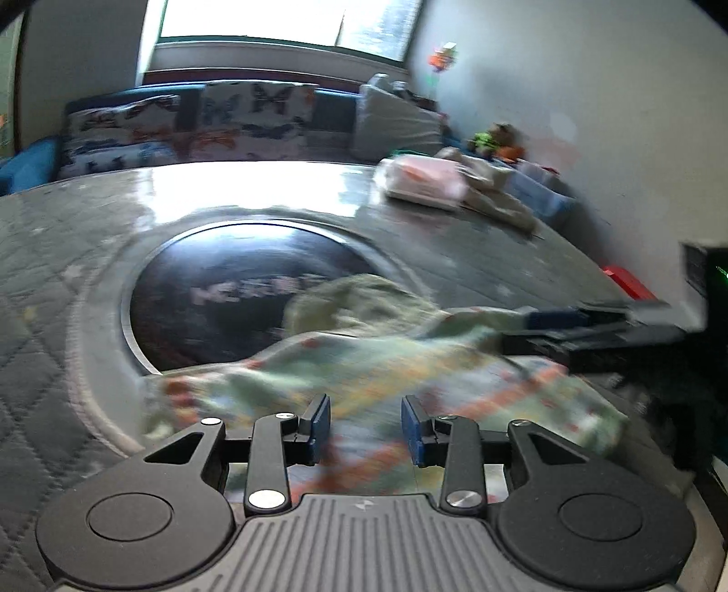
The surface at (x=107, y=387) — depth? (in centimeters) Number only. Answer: 16.2
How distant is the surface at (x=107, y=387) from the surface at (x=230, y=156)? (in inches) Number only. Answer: 65.1
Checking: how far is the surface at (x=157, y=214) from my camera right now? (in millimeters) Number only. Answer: 318
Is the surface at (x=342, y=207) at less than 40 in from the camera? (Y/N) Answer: Y.
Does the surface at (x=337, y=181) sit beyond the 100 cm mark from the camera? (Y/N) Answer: N.
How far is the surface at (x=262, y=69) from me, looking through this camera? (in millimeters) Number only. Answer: 1671
